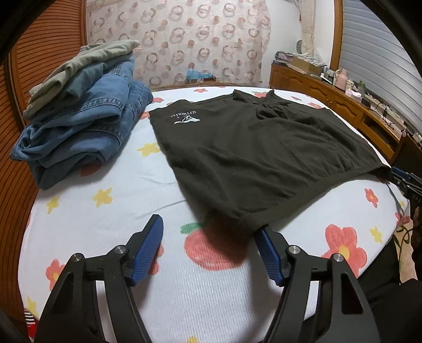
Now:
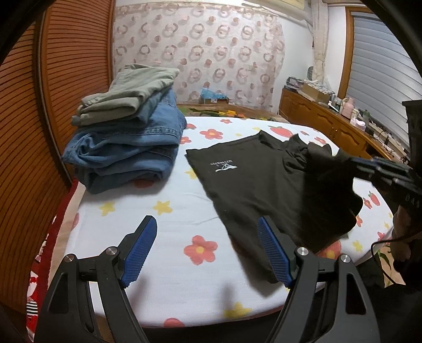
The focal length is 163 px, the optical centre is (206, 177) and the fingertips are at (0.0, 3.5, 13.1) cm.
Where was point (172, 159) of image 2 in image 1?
[118, 135]
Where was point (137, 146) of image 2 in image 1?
[71, 126]
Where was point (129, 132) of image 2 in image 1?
[66, 113]
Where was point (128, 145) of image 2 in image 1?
[63, 127]
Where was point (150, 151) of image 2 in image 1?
[88, 129]
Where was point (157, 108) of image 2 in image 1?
[99, 79]
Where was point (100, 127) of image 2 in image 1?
[43, 114]
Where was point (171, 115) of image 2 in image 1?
[115, 84]
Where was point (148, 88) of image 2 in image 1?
[80, 58]
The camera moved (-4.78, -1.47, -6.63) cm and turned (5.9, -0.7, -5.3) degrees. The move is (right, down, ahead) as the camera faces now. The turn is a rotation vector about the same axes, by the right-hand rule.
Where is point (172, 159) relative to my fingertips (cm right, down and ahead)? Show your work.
Match in image 1: (118, 135)
Lens distortion: too large to triangulate
Depth by eye ≈ 23.9 cm
Right of the camera = (x - centre x) * depth / focal length = (172 - 206) * 23.9 / 163 = -5.0 cm
Down from the camera = (y - centre y) * depth / focal length = (159 - 177) * 23.9 / 163 = -2.6 cm
From the fingertips = (right, down, depth) - fingertips = (-5.0, -2.6, 23.9) - (0.0, 3.5, 13.1) = (-5.0, -6.1, 10.8) cm
Between the fingers? no
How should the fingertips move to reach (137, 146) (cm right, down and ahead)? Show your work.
Match in image 1: (71, 126)
Lens distortion: too large to triangulate
Depth by eye ≈ 19.9 cm
Right of the camera ≈ -9.2 cm
Down from the camera ≈ -4.0 cm
From the fingertips = (right, down, depth) - fingertips = (-9.2, -4.0, 19.9) - (0.0, 3.5, 13.1) = (-9.2, -7.5, 6.8) cm
Between the fingers? no
